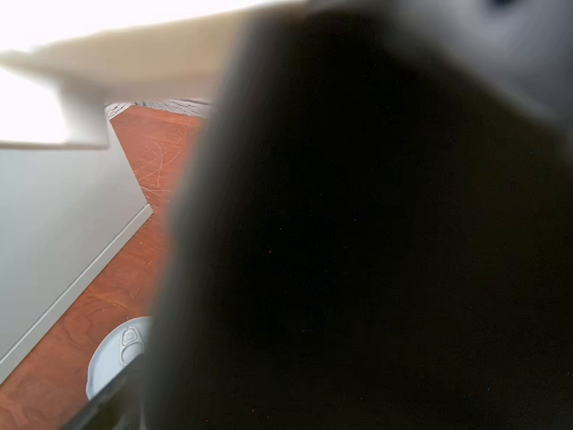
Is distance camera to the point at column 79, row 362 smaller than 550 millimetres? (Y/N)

Y

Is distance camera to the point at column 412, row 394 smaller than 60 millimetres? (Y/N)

Y

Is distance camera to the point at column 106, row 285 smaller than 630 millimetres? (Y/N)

Y

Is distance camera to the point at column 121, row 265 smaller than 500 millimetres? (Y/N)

Y

